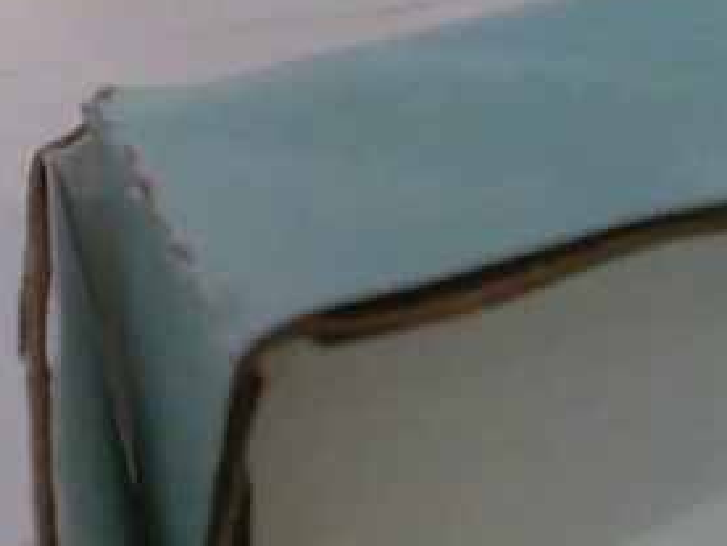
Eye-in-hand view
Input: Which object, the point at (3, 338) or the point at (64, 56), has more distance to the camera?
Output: My answer is the point at (64, 56).
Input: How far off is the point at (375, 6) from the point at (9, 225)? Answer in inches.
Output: Approximately 6.6 inches.
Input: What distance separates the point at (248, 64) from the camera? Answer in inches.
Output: The depth is 13.8 inches.
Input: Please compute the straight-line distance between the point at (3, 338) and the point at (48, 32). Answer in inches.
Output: They're about 6.9 inches apart.
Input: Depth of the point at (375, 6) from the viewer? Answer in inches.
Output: Around 15.1 inches.
